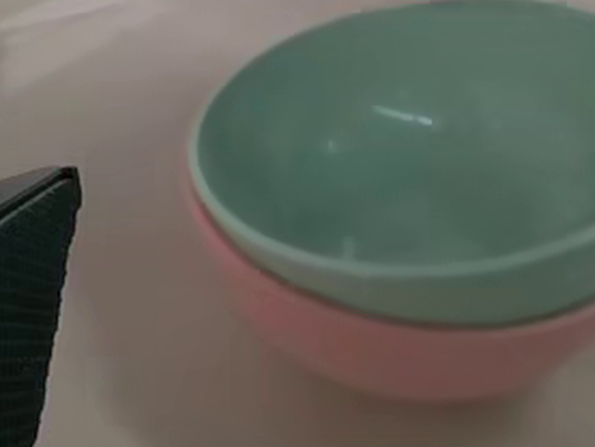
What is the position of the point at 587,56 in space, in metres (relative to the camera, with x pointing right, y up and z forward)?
(0.086, 0.049, 0.248)

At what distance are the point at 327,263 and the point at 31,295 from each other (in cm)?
10.3

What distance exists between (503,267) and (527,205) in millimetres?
93

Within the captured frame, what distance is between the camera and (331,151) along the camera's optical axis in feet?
0.906

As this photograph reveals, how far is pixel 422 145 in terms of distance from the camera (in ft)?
0.919

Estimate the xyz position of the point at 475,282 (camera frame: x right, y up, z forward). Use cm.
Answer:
(3.7, -1.2, 17.8)

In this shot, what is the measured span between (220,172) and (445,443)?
93 mm

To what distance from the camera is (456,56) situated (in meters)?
0.274

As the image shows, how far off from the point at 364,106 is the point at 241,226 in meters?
0.100

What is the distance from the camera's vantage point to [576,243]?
0.174 metres

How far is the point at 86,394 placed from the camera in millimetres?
242

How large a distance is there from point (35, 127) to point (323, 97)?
136 millimetres

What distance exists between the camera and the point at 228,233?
0.656ft

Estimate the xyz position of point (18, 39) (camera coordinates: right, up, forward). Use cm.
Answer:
(-13.4, 8.8, 40.1)

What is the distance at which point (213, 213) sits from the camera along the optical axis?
7.97 inches

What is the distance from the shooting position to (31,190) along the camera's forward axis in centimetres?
9.0

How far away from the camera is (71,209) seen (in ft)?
0.331
